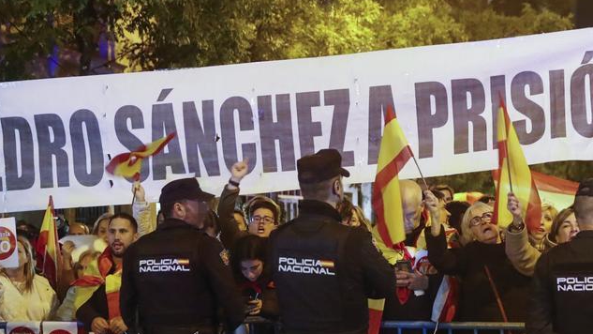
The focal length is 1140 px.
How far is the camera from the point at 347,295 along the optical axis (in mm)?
5982

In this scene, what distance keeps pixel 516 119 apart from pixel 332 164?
209 centimetres

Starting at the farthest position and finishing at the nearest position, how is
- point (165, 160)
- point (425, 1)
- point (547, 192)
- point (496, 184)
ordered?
point (425, 1) → point (547, 192) → point (165, 160) → point (496, 184)

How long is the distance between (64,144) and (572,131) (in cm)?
367

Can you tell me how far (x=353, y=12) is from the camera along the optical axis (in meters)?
21.5

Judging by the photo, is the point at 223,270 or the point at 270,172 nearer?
the point at 223,270

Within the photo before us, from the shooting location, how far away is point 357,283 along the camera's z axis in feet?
19.7

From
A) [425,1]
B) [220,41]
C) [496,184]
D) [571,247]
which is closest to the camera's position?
[571,247]

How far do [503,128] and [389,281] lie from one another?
1.69 metres

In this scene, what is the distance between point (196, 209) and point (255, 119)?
5.73 ft

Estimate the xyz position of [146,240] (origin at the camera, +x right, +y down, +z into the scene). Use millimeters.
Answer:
(-861, 423, 6546)

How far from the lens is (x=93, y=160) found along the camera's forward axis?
27.8ft

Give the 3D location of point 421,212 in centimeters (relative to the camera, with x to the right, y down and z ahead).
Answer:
(85, 31, 774)

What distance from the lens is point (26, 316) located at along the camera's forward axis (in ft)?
27.1

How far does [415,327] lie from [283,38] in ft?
36.1

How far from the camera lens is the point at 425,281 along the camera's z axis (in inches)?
288

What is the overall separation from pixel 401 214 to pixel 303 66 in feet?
5.34

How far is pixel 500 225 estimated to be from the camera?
22.6 ft

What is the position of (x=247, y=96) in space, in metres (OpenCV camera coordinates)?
(-0.35, -0.51, 8.23)

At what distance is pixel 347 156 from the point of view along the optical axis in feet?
26.6

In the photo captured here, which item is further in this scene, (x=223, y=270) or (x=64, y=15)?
(x=64, y=15)

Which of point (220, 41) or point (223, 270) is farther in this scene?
point (220, 41)

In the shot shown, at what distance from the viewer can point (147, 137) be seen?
845cm
